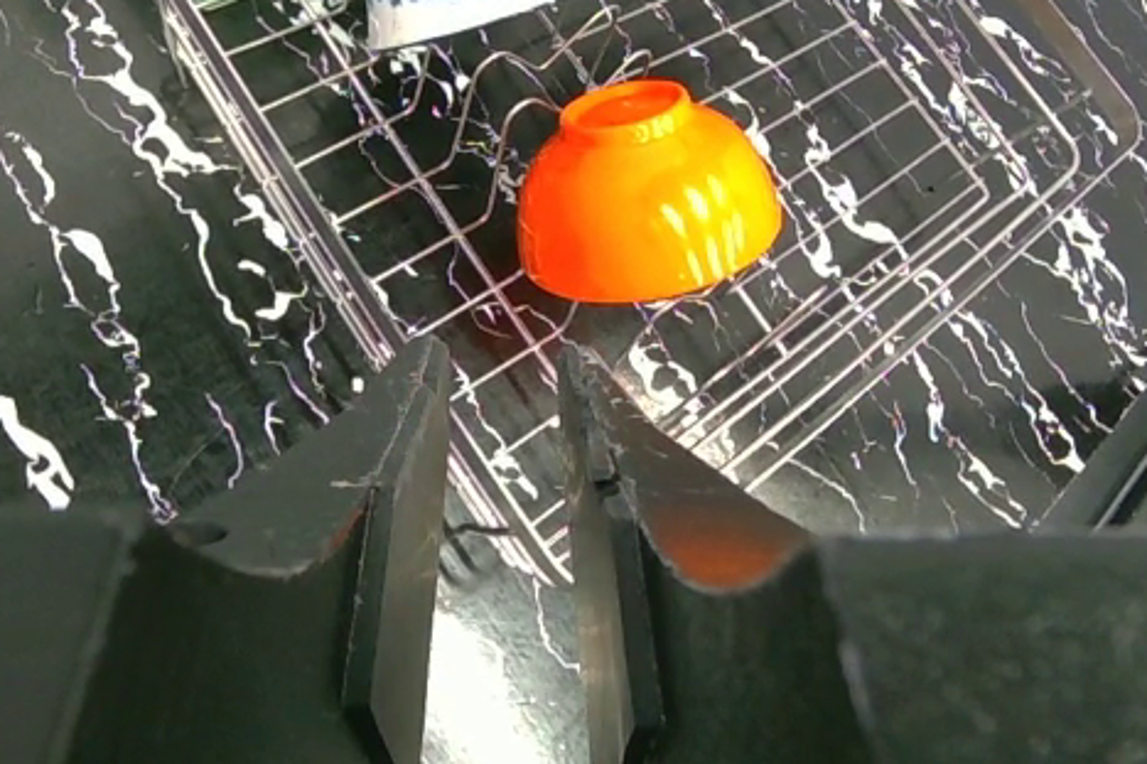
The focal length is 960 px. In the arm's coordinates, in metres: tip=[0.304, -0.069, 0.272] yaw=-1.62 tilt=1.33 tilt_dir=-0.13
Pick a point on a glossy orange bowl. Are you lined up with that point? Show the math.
Glossy orange bowl: at (649, 197)
Spot straight below the gripper: (293, 569)
Error right in the image ~ 0.105 m
Error up in the image ~ 0.127 m
Image right, in the arm's axes = (cos(yaw), sin(yaw)) = (cos(-1.62), sin(-1.62)) = (-0.049, -0.999)
Image up, in the arm's axes = (-sin(yaw), cos(yaw)) = (0.999, -0.049)
Move = error right * image right + error up * image up = 0.105 * (-0.049, -0.999) + 0.127 * (0.999, -0.049) = (0.122, -0.111) m
Target = tip + move = (0.304, -0.069) + (0.122, -0.111) = (0.426, -0.180) m
Length of the move = sqrt(0.122**2 + (-0.111)**2) = 0.165 m
Lined up (within 0.02 m)? 0.165 >= 0.02, so no
